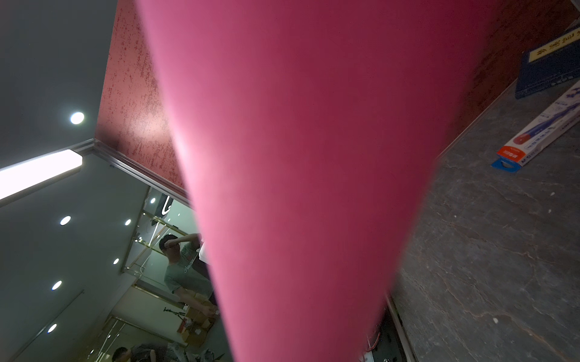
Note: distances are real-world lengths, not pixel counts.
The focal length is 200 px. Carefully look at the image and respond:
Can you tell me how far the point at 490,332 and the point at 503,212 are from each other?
194mm

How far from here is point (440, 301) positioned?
1.286 feet

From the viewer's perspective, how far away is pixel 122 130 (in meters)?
0.677

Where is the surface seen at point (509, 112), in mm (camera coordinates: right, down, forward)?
(503, -136, 456)

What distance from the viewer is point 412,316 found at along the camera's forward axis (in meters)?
0.421

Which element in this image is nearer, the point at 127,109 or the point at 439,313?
the point at 439,313

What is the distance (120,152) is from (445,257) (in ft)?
3.235

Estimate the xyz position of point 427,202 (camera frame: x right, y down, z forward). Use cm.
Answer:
(36.7, 6.1, 52.7)

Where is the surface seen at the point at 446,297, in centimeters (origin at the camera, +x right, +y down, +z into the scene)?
(30.5, 21.4, 38.7)

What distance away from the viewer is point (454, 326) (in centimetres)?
35.5

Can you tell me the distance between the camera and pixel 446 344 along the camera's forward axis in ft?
1.156

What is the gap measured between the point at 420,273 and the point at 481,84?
49.8 centimetres

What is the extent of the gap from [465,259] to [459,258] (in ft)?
0.034

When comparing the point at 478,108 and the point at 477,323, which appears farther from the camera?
the point at 478,108

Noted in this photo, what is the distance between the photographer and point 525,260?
31.8cm

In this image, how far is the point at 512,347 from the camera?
28.8 cm

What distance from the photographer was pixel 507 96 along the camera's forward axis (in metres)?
0.479

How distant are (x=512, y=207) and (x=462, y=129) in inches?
12.28

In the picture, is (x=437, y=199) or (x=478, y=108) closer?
(x=437, y=199)

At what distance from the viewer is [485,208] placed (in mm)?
403

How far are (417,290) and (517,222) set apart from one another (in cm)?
21.4

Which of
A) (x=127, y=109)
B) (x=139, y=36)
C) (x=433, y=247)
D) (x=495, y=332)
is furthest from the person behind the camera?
(x=127, y=109)

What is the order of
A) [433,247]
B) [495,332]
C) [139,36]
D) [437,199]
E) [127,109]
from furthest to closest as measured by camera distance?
[127,109] → [139,36] → [437,199] → [433,247] → [495,332]
